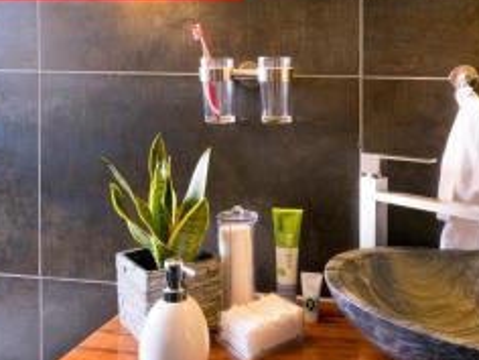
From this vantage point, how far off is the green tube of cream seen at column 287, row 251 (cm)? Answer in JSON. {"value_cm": 127}
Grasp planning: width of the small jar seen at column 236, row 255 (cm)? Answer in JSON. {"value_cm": 6}
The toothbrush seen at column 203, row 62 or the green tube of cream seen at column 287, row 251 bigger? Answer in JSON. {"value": "toothbrush"}
